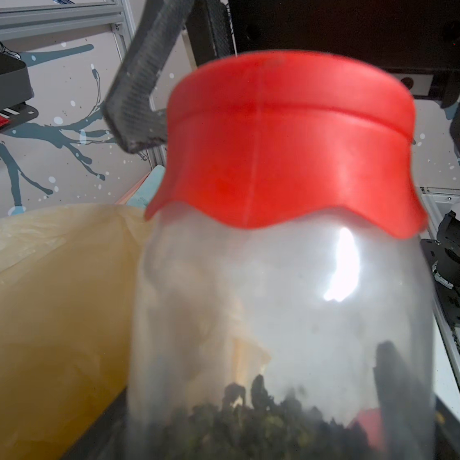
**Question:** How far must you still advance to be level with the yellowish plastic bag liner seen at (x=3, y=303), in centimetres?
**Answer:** approx. 11.4 cm

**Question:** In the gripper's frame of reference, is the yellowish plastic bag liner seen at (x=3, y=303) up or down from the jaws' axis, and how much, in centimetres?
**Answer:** down 8.6 cm

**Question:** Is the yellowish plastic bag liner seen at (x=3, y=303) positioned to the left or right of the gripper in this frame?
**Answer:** left

